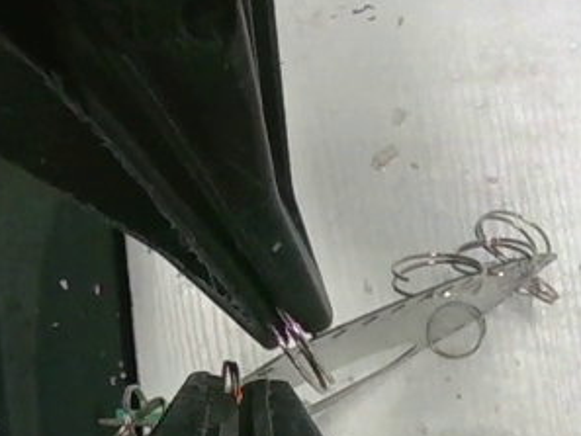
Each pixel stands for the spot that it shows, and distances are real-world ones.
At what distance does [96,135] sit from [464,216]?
0.224m

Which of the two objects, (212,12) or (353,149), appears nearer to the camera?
(212,12)

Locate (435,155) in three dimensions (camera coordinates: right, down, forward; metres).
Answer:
(0.055, -0.024, 0.335)

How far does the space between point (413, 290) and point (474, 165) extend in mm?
54

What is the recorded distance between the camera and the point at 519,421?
1.008 feet

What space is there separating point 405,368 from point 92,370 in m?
0.124

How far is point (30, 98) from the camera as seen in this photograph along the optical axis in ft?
0.378

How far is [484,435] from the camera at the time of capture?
30.8cm

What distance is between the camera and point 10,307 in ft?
1.135

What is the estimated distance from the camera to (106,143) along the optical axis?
126mm

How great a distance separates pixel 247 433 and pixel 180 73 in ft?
0.170

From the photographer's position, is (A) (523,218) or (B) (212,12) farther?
(A) (523,218)

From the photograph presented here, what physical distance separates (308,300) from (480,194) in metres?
0.182

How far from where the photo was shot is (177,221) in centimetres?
14.0

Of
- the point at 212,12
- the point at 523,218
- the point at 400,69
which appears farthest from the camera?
the point at 400,69

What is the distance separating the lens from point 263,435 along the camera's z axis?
11.0 centimetres

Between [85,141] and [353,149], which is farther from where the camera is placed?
[353,149]

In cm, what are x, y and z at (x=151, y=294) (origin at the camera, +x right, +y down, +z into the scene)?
(-5.6, 3.1, 34.0)

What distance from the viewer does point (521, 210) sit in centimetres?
32.5

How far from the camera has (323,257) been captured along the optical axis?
0.332m

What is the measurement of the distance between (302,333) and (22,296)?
0.210m

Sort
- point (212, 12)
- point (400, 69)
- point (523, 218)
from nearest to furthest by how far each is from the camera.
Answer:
point (212, 12)
point (523, 218)
point (400, 69)

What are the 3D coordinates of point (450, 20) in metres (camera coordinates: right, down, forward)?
(0.063, -0.077, 0.346)
